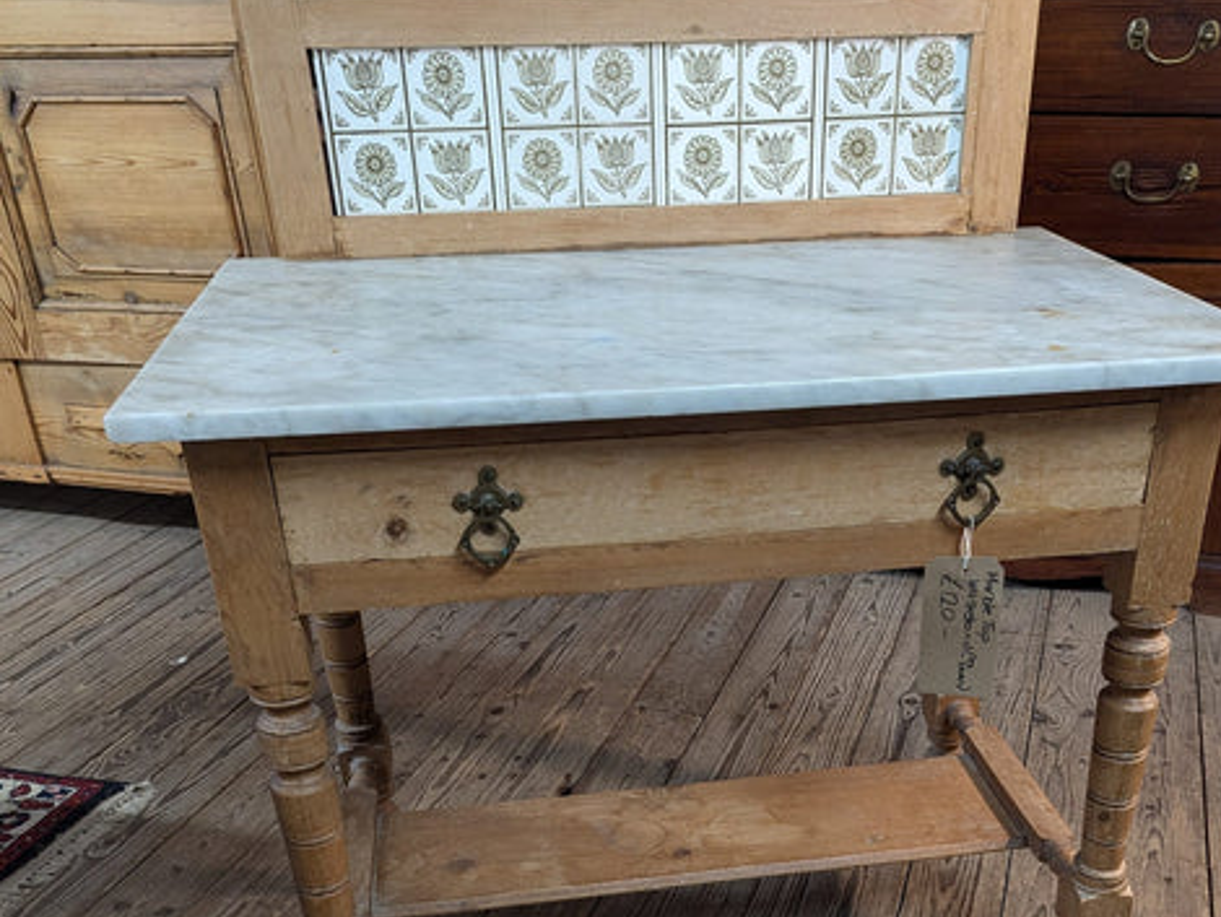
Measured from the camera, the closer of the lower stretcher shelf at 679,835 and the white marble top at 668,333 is the white marble top.
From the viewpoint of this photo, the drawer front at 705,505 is 122 cm away.
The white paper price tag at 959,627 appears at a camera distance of 126 cm.
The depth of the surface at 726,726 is 189 cm.
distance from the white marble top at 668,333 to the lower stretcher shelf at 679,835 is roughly 46 cm
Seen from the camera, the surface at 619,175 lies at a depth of 149 cm.
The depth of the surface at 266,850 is 169 cm.
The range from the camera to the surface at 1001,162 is 152 cm.
